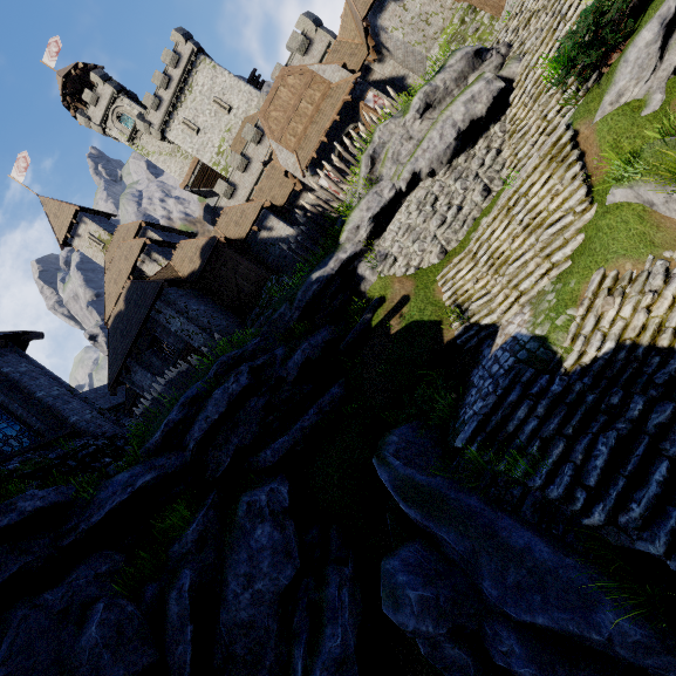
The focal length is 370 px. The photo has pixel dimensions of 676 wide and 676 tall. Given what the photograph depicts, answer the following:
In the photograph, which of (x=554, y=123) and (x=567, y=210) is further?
(x=554, y=123)

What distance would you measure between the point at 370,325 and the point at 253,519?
815 cm

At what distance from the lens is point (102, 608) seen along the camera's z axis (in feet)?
25.0

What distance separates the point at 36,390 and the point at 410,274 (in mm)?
14093

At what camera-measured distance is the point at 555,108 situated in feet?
35.8

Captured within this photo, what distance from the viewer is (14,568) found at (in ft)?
24.7

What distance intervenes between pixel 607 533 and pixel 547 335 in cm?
387

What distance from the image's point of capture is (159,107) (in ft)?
147

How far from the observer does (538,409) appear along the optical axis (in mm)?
7031

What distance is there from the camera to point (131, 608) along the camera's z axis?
7981mm

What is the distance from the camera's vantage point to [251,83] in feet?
152

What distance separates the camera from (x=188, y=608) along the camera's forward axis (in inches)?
312

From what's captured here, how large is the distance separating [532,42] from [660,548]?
16693mm

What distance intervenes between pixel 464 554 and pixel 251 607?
16.5 feet

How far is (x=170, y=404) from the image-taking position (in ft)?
38.5

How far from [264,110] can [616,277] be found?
901 inches

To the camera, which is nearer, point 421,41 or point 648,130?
point 648,130

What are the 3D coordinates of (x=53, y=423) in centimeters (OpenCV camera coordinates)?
(-957, 289, 1261)

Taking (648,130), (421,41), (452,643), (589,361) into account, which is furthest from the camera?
(421,41)

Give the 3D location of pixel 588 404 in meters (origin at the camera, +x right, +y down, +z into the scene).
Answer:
(4.38, 1.17, 6.48)

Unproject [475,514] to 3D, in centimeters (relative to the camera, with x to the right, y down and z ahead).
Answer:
(241, 311, 647)

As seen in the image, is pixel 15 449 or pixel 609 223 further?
pixel 15 449

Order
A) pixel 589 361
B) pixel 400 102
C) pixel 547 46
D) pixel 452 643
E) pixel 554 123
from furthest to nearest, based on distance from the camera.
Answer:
1. pixel 400 102
2. pixel 547 46
3. pixel 554 123
4. pixel 589 361
5. pixel 452 643
